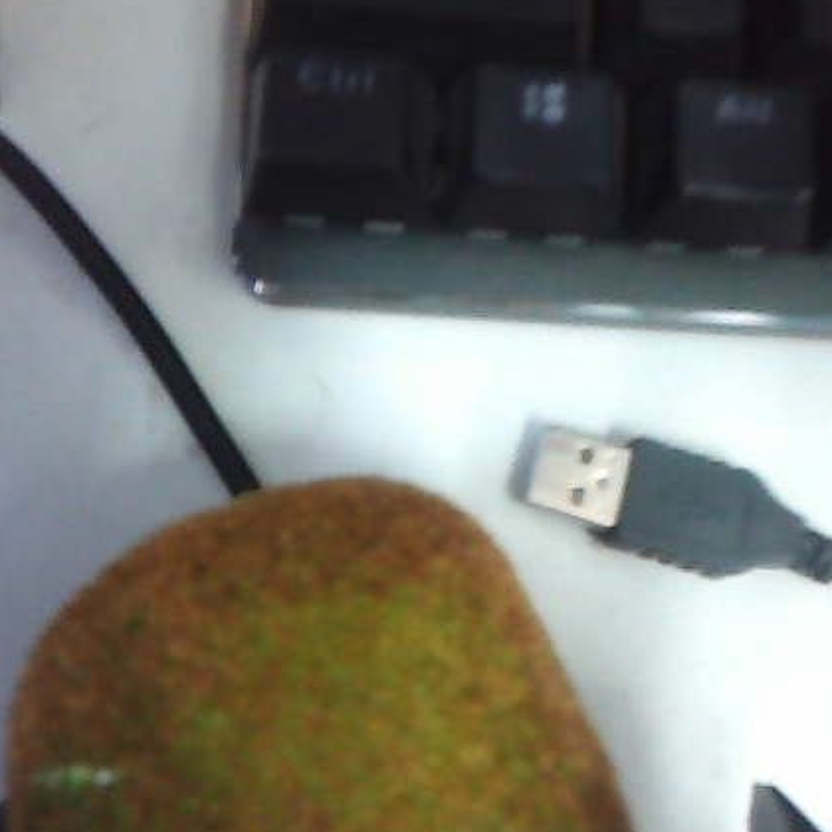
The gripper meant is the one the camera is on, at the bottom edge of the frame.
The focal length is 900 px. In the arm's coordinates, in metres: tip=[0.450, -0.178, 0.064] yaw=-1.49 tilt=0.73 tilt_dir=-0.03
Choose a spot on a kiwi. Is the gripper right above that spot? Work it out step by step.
Kiwi: pixel (315, 702)
Spot straight below the gripper: (400, 796)
Offset right in the picture ≈ -0.008 m
Offset up in the picture ≈ 0.012 m
Picture right, in the arm's axes = (cos(yaw), sin(yaw)) = (cos(-1.49), sin(-1.49)) = (0.081, -0.997)
Picture up, in the arm's axes = (-sin(yaw), cos(yaw)) = (0.997, 0.081)
Move = offset right * picture right + offset up * picture up = -0.008 * (0.081, -0.997) + 0.012 * (0.997, 0.081) = (0.011, 0.009) m
Target = tip + move = (0.450, -0.178) + (0.011, 0.009) = (0.461, -0.169) m
Length of the move = sqrt(0.011^2 + 0.009^2) = 0.014 m
Lined up (within 0.02 m)? 0.014 < 0.02, so yes
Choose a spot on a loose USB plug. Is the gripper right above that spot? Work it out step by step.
Loose USB plug: pixel (630, 496)
Spot straight below the gripper: (400, 796)
Offset right in the picture ≈ 0.030 m
Offset up in the picture ≈ 0.036 m
Picture right, in the arm's axes = (cos(yaw), sin(yaw)) = (cos(-1.49), sin(-1.49)) = (0.081, -0.997)
Picture up, in the arm's axes = (-sin(yaw), cos(yaw)) = (0.997, 0.081)
Move = offset right * picture right + offset up * picture up = 0.030 * (0.081, -0.997) + 0.036 * (0.997, 0.081) = (0.038, -0.027) m
Target = tip + move = (0.450, -0.178) + (0.038, -0.027) = (0.488, -0.205) m
Length of the move = sqrt(0.038^2 + (-0.027)^2) = 0.047 m
Lined up (within 0.02 m)? 0.047 >= 0.02, so no
